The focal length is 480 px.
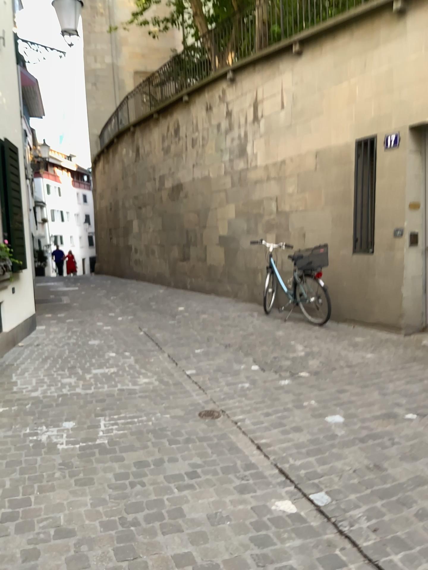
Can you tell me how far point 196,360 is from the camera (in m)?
4.95

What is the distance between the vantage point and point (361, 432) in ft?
10.4

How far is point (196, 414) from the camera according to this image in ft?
11.9

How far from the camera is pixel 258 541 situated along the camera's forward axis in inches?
84.2

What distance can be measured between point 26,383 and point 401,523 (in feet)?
10.4

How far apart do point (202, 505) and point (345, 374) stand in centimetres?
221

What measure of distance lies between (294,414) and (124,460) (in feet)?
4.41

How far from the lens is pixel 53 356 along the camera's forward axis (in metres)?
4.97

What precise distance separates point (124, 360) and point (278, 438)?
2251 mm

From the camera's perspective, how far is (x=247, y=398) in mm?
3949

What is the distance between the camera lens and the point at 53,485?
250 cm

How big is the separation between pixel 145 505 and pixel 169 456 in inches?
21.4

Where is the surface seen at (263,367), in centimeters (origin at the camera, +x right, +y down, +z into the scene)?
(48, 85, 458)

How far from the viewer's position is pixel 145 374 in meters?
4.59

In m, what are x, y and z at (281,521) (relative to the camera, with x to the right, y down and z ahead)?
(0.32, 1.13, 2.23)

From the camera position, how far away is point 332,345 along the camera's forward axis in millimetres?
4984

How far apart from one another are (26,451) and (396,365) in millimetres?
3095

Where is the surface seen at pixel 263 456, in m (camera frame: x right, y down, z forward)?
(0.30, 1.08, 2.90)
